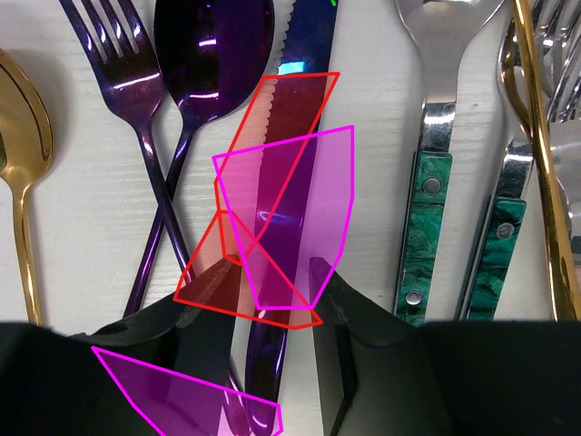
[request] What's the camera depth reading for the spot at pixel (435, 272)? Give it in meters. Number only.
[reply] 0.148
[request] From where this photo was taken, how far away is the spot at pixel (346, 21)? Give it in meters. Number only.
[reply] 0.121
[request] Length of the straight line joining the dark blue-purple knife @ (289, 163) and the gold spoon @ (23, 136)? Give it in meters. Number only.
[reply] 0.094
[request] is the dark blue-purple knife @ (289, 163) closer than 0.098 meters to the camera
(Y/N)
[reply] N
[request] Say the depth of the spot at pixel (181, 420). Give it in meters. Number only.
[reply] 0.075
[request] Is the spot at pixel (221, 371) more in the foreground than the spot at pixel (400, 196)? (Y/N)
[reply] Y
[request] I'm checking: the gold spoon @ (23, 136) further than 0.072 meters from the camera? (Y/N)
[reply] Y
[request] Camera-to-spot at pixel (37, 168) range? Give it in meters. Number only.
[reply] 0.133
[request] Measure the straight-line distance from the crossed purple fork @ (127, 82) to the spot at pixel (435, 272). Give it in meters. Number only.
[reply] 0.139
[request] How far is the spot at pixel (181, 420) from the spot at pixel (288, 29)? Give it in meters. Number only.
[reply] 0.120
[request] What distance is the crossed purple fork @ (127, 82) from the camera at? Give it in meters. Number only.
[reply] 0.123
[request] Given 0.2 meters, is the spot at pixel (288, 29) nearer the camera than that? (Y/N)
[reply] Y
